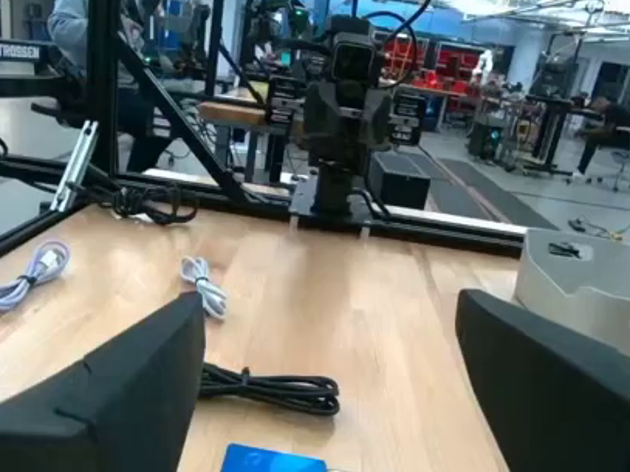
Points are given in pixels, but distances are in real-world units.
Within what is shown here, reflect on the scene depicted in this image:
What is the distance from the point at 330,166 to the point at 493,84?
469.7 centimetres

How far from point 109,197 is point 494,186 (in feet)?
13.295

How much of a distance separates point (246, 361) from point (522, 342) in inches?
14.11

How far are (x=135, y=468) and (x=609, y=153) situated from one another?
19.702ft

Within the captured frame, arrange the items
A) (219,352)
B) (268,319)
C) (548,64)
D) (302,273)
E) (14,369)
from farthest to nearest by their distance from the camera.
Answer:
(548,64) > (302,273) > (268,319) > (219,352) > (14,369)

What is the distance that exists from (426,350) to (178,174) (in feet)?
1.816

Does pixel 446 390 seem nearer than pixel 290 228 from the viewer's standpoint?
Yes

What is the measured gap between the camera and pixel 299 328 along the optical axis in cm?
48.4

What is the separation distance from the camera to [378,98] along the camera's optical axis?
572mm

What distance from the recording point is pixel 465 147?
207.71 inches

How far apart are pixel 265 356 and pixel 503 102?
16.608 ft

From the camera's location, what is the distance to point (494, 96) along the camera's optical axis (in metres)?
4.925

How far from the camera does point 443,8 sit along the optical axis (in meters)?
4.769

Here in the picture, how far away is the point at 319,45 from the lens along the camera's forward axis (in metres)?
0.622

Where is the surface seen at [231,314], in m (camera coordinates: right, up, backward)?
(-0.082, -0.077, -0.487)

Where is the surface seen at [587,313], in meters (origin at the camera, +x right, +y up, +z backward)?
(0.260, -0.074, -0.491)

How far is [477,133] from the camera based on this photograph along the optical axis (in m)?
5.065

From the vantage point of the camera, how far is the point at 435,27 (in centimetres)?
486.1

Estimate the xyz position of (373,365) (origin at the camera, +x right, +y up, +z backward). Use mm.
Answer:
(51, -114, -446)

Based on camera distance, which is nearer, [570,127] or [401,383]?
[401,383]

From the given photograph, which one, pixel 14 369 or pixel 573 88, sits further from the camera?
pixel 573 88

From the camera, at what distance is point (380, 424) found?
37.5 centimetres

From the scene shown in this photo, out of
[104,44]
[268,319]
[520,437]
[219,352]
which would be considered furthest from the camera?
[104,44]
